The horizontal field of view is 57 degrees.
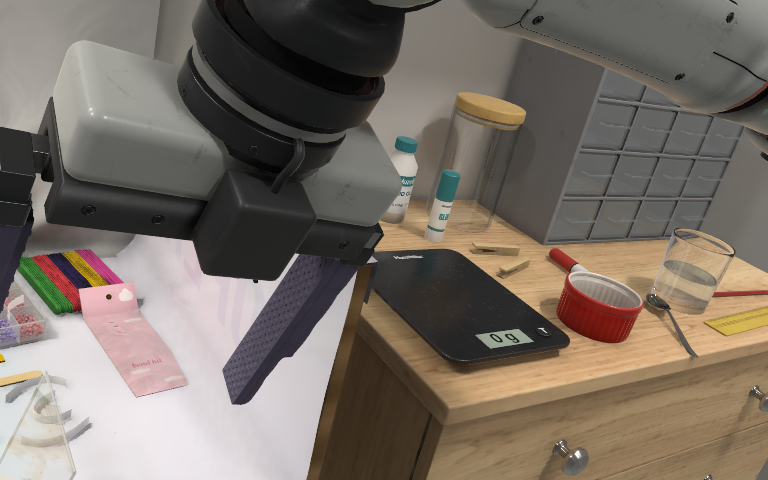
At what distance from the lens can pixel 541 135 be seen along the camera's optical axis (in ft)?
3.356

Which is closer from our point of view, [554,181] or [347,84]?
[347,84]

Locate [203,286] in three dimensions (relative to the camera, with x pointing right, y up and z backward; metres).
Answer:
(-0.171, -0.044, -0.665)

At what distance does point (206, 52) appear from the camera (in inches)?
8.84

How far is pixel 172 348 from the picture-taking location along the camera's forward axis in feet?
2.249

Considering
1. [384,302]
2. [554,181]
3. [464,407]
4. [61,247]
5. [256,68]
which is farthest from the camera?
[554,181]

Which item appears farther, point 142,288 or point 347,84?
point 142,288

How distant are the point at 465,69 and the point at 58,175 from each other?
86.0 cm

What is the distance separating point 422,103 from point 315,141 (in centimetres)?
79.1

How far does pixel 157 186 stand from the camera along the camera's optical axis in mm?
239

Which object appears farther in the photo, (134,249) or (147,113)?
(134,249)

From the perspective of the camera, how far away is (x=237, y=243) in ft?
0.799

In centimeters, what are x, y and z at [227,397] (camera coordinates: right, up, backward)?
(-13.7, -13.8, -61.5)

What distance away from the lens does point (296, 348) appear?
1.211ft

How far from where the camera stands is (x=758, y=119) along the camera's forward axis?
326 mm

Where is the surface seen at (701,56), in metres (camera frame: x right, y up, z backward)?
(0.133, 0.077, -0.293)

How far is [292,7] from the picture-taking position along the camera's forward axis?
0.211 meters

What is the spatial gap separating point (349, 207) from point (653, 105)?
85.6 centimetres

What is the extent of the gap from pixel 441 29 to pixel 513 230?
0.313 metres

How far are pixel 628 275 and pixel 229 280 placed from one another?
62.1cm

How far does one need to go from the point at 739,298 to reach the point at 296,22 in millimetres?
986

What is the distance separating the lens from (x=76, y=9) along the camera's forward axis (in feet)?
2.320

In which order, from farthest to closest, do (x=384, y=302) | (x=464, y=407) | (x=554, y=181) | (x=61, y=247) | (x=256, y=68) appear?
(x=554, y=181) → (x=61, y=247) → (x=384, y=302) → (x=464, y=407) → (x=256, y=68)
